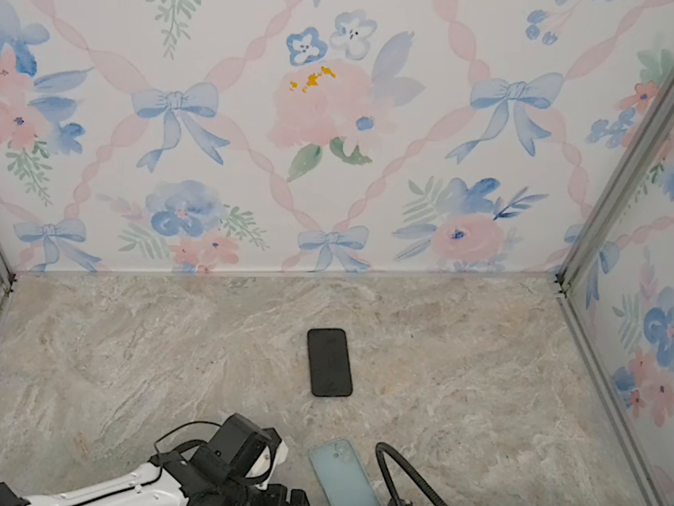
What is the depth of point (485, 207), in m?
1.144
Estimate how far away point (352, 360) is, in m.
1.101
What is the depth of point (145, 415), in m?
1.025
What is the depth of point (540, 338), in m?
1.138
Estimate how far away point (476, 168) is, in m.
1.069
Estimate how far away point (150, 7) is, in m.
0.864
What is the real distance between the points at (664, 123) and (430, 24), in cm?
43.2
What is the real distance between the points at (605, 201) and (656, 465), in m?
0.484
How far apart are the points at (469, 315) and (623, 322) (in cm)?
26.9
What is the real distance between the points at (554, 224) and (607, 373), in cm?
30.8
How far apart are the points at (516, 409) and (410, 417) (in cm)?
18.9
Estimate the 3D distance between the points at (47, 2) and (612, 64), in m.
0.868
